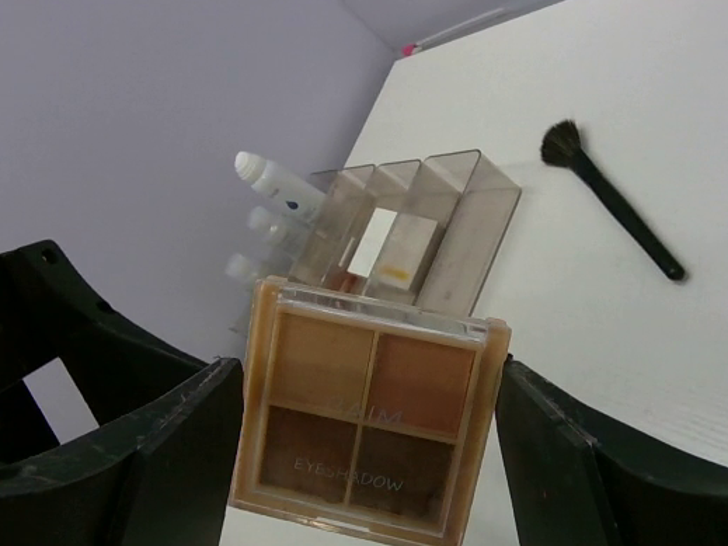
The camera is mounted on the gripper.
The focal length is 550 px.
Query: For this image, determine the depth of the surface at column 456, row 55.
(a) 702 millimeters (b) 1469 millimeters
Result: a
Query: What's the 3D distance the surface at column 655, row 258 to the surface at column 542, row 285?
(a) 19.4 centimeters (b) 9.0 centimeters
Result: b
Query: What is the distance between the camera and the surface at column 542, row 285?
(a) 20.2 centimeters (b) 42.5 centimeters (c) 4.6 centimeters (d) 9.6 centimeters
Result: b
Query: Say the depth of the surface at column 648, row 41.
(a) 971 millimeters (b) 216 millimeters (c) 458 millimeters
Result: c
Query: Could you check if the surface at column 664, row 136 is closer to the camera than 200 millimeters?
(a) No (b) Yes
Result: a
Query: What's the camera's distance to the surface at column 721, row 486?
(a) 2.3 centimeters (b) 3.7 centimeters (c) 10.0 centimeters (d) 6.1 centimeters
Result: d
